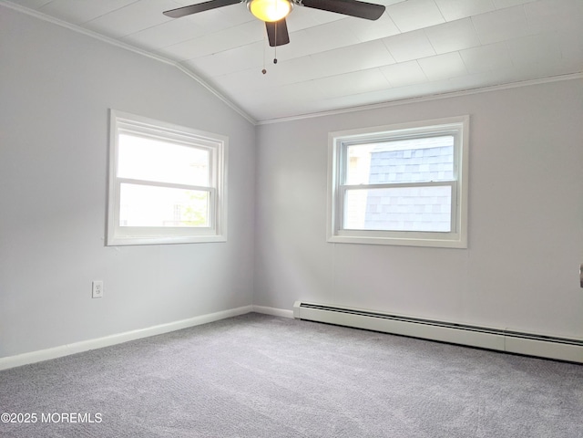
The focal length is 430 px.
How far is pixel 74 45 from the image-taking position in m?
3.17

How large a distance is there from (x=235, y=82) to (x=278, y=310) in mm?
2363

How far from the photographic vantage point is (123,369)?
9.30 ft

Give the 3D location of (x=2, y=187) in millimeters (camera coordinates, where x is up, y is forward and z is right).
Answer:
(203, 2779, -1864)

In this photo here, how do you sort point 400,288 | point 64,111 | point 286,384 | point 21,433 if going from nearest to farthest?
point 21,433
point 286,384
point 64,111
point 400,288

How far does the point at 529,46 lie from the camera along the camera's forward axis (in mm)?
2971

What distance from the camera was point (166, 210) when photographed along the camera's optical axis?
3.97 meters

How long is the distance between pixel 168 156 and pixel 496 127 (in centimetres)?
284

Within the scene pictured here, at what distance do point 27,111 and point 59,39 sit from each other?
1.94ft

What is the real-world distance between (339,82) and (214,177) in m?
1.56

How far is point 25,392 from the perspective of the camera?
240cm

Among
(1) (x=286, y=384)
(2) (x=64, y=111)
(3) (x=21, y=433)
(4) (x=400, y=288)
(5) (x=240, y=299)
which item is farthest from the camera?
(5) (x=240, y=299)

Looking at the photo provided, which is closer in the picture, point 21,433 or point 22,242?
point 21,433

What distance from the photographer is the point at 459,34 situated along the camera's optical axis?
2.94 meters

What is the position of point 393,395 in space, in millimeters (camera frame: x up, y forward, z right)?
(-1013, 2479, 584)

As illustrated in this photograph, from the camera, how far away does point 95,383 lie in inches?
101

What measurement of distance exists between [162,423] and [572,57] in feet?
11.3

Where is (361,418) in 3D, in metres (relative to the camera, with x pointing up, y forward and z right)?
(-1.01, 2.19, 0.35)

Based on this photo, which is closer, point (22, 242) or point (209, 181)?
point (22, 242)

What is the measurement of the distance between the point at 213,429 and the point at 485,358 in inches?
84.8

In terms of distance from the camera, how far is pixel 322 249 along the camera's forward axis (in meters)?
4.38

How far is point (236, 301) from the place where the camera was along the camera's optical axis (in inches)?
181

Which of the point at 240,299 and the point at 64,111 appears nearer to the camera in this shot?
the point at 64,111
